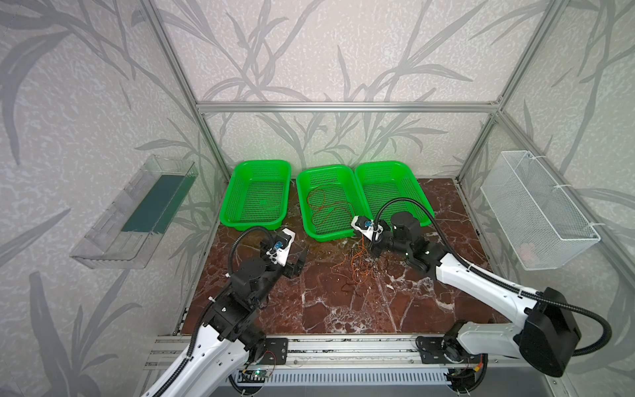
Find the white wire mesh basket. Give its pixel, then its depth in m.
(540, 234), 0.781 m
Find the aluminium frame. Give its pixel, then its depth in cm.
(496, 107), 95.9 cm
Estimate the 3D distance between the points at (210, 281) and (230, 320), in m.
0.464
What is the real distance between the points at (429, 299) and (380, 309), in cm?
18.2
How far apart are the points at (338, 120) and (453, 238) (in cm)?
69.6
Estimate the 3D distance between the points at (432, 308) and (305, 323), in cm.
44.0
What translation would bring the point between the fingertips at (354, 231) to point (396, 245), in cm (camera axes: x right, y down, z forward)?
10.2, 2.0, -12.6
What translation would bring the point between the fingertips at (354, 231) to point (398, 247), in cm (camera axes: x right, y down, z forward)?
10.6, 2.5, -13.0
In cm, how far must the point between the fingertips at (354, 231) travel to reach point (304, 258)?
20.9
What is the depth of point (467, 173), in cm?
123.1
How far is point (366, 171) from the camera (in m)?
1.174
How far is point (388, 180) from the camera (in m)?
1.211
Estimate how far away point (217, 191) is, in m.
1.191
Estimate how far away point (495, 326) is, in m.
0.556
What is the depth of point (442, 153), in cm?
118.5
